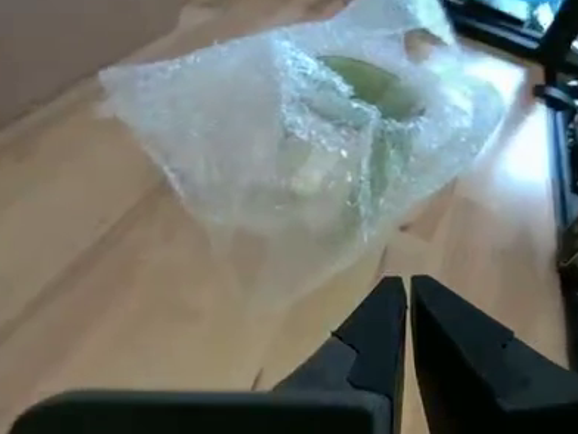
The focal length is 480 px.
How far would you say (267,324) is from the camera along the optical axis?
0.975ft

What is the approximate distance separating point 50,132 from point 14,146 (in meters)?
0.03

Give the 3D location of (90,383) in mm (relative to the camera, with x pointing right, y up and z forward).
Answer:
(-101, -85, 259)

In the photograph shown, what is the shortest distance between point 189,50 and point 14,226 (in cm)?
27.4

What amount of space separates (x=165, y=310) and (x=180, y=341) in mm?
23

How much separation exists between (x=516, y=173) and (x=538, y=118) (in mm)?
148

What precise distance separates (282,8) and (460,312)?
64.5 centimetres

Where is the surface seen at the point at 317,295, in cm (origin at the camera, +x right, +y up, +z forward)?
(2.0, -5.2, 31.8)

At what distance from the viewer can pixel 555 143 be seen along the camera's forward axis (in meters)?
0.53

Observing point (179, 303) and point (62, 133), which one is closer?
point (179, 303)

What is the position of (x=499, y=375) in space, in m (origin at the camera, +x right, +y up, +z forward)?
(0.027, -0.021, 0.059)

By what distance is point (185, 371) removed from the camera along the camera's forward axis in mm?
269

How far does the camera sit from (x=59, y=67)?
40.1 centimetres

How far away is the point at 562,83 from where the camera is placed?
675 mm

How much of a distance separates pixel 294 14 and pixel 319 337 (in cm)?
48.9

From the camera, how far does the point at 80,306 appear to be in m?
0.29

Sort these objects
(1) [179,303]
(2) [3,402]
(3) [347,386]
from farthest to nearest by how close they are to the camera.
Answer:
(1) [179,303] → (2) [3,402] → (3) [347,386]

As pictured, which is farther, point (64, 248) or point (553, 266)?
point (553, 266)

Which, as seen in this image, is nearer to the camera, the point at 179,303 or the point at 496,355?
the point at 496,355

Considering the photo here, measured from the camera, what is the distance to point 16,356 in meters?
0.26

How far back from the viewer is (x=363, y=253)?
0.35 m

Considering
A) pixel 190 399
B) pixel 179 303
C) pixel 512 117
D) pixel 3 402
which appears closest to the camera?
pixel 190 399

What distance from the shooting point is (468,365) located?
63mm
